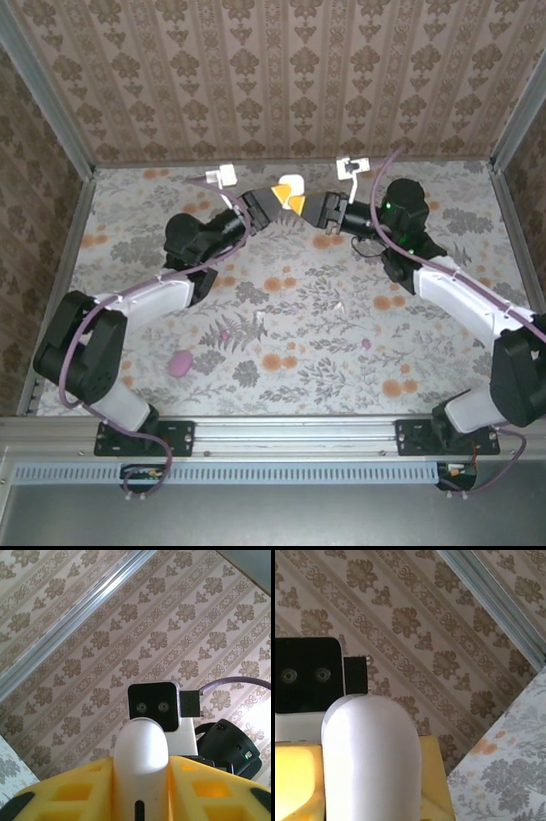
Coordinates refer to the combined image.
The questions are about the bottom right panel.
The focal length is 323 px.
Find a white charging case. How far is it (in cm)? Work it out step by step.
Position in the image: (369, 774)
Opposite edges: (326, 808), (420, 808)
Size in pixels = 420 - 326 = 94 px
Physical size: about 2.1 cm
Distance from the camera = focal length * physical size / size in pixels = 323 * 2.1 / 94 = 7.2 cm
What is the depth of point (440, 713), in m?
0.765
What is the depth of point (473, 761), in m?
0.675
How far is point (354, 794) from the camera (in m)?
0.067
